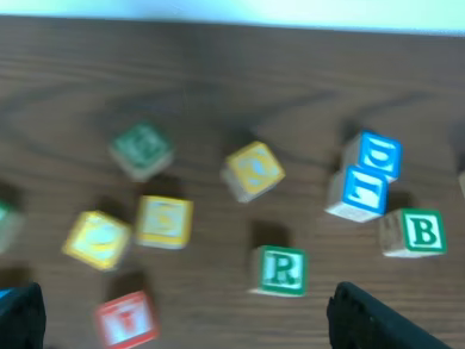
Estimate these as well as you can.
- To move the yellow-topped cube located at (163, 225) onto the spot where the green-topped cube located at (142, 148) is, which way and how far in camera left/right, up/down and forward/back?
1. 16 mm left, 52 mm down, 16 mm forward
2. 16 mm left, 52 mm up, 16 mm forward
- 2
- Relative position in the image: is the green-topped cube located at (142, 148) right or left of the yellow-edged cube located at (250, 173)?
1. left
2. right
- 1
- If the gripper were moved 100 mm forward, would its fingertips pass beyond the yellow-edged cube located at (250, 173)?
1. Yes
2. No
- 2
